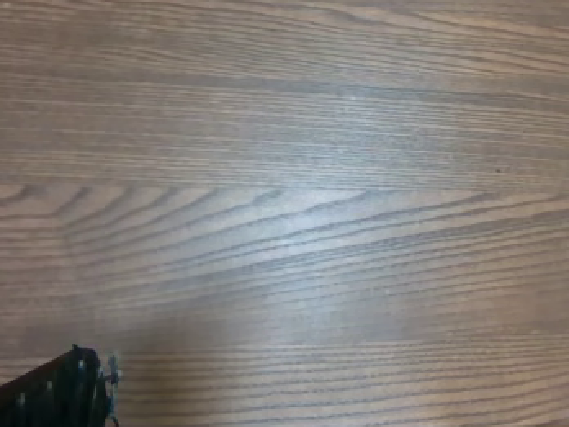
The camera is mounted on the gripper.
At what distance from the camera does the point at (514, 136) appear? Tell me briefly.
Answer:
Maybe 449 mm.
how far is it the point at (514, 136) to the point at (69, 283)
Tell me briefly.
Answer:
Roughly 378 mm.
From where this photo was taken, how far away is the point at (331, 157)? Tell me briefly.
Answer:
The point at (331, 157) sits about 435 mm away.
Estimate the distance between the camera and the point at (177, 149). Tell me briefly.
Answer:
It's 427 mm away.
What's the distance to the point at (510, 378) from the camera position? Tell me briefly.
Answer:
Roughly 423 mm from the viewpoint.
